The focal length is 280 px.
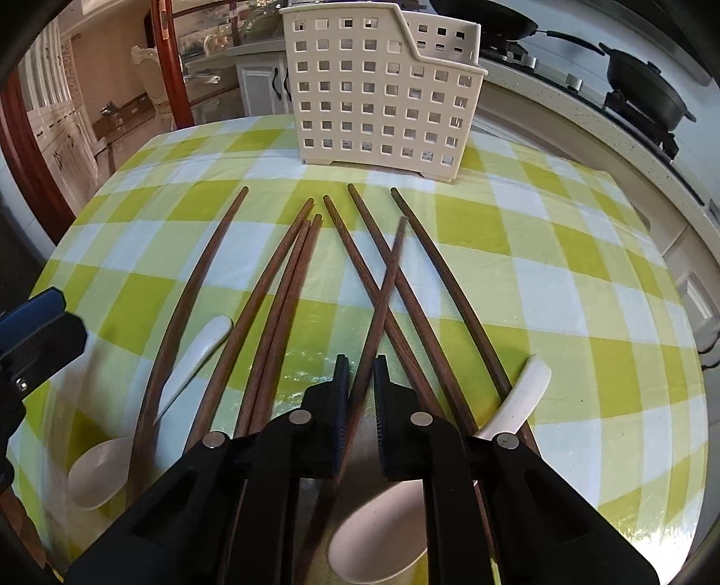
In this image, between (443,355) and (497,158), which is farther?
(497,158)

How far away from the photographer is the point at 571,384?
0.407 feet

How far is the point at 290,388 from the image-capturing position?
125 mm

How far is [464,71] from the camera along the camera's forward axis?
5.21 inches

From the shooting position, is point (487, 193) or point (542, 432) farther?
point (487, 193)

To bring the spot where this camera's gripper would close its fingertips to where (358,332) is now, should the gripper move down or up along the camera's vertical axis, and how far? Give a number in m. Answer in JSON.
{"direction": "up", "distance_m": 0.019}

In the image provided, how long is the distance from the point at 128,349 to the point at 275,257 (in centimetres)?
11.8

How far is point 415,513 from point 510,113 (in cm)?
56.7

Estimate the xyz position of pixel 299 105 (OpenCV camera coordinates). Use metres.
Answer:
(-0.050, -0.153, 0.180)

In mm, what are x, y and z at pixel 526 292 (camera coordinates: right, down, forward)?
(108, -3, 159)

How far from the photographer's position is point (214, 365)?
129 millimetres

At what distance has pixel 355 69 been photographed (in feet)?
0.487

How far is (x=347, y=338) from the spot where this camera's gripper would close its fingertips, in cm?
2.1

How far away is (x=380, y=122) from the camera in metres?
0.184

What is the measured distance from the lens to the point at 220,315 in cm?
14.5

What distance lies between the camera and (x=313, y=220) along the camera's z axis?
7.23 inches

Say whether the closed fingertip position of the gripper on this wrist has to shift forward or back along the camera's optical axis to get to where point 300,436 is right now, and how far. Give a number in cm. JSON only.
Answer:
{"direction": "back", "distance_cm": 5.7}

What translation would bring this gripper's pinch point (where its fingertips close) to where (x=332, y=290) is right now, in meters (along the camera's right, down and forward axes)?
(-0.018, -0.040, 0.026)

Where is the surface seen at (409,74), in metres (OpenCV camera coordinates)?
(0.033, -0.155, 0.145)

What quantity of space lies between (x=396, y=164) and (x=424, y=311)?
137mm

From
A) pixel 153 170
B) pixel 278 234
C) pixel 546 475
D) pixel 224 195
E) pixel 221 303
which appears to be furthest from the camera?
pixel 153 170

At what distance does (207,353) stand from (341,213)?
5.08 inches

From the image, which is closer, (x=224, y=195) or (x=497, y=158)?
(x=224, y=195)

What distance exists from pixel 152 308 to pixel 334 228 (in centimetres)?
13.7

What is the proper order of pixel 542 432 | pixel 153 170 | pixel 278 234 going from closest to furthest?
pixel 542 432
pixel 278 234
pixel 153 170

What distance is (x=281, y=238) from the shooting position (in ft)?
0.584

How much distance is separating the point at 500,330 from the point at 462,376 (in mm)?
38
